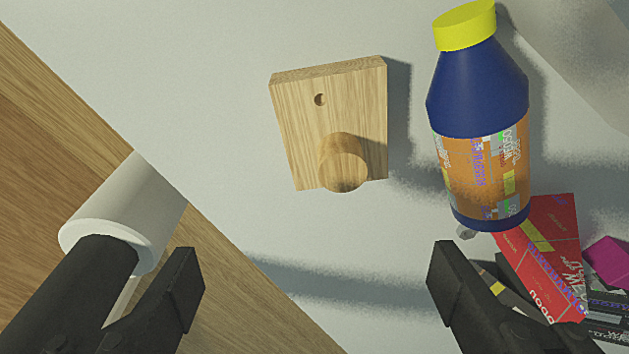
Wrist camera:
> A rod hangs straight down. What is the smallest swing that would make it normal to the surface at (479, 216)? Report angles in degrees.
Roughly 35 deg
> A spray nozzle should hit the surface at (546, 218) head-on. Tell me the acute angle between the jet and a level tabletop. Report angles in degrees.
Roughly 0 deg
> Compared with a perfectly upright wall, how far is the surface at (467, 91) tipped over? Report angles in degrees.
Roughly 53 deg
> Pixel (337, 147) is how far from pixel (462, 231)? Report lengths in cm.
Roughly 19 centimeters
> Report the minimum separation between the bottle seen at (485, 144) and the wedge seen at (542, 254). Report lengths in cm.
Roughly 3 centimeters
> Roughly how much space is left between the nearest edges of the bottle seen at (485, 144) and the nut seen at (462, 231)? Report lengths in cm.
Roughly 5 centimeters
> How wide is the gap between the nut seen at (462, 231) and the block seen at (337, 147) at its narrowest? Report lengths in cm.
Roughly 12 centimeters
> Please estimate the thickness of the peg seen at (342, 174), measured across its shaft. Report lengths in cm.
Roughly 3 centimeters
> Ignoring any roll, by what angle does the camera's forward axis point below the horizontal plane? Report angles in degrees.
Roughly 53 deg
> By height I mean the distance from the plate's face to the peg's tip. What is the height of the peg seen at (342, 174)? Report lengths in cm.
Roughly 3 centimeters
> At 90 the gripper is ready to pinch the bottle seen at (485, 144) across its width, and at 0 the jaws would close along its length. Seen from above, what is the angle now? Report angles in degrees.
Roughly 65 deg
